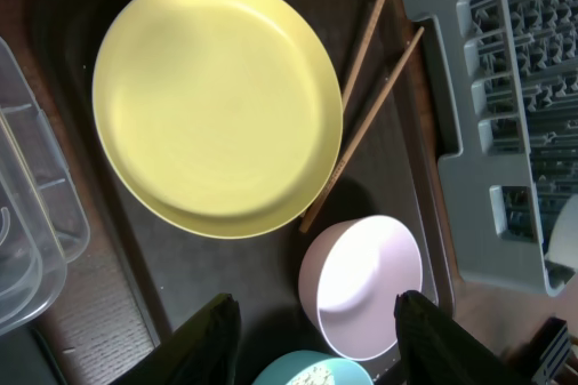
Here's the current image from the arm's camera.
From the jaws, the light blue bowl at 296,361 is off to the left as seen in the photo.
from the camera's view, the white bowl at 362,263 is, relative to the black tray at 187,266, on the right.
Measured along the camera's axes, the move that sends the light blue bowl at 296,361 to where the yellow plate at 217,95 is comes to 0.058 m to the left, 0.203 m up and 0.009 m back.
